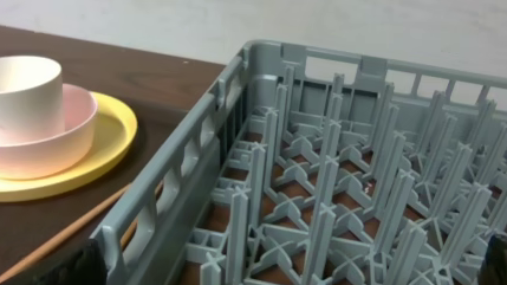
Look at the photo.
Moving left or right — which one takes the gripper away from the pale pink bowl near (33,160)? right
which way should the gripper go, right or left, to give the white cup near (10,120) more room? right
